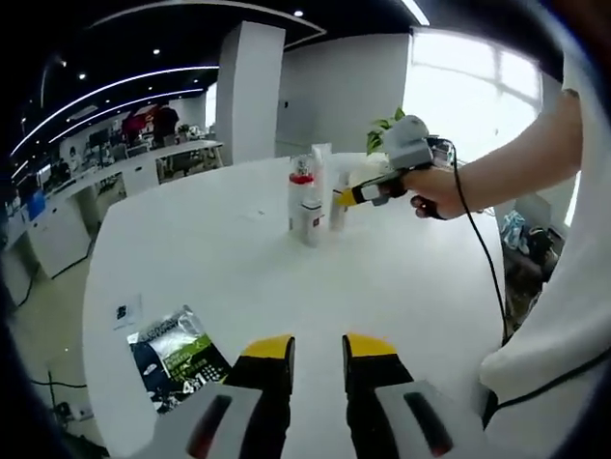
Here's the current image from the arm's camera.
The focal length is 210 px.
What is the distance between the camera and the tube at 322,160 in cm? 37.4
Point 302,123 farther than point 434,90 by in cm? 148.9
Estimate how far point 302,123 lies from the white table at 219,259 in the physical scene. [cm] 329.3
